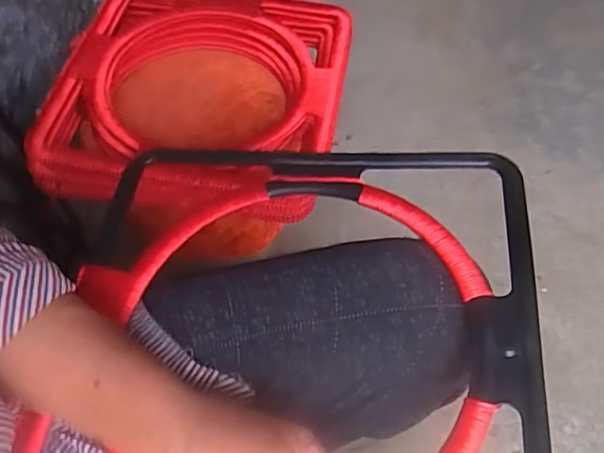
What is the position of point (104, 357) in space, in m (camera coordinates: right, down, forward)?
(-0.114, 0.076, 0.320)

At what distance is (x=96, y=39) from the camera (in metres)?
0.71

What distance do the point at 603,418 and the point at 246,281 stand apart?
0.64m

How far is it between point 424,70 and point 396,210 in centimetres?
89.7

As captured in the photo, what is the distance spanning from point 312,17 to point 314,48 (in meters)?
0.06

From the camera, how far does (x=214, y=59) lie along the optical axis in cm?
78.4

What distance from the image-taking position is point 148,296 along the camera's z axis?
39.7cm

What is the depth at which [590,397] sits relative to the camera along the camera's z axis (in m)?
0.77

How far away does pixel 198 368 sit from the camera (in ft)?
1.17

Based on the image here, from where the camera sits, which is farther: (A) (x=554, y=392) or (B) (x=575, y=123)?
(B) (x=575, y=123)

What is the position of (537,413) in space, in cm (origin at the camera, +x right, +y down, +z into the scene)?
(14.5, 11.5, 32.8)

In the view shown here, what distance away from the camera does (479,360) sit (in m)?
0.35

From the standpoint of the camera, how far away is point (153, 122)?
75.6 centimetres

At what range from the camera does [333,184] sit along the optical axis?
1.429 ft

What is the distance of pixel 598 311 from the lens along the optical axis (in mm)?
845

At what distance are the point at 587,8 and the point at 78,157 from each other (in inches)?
47.76

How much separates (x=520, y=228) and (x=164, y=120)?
518mm

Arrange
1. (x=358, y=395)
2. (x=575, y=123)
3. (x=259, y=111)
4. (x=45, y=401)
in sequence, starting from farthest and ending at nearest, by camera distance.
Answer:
(x=575, y=123)
(x=259, y=111)
(x=358, y=395)
(x=45, y=401)

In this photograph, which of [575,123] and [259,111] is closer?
[259,111]

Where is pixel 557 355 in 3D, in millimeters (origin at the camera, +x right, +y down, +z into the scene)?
(389, 196, 808)

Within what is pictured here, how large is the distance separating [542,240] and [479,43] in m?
0.51

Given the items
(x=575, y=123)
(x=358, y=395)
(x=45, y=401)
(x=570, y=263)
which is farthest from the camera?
(x=575, y=123)

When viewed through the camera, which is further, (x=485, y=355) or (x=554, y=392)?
(x=554, y=392)
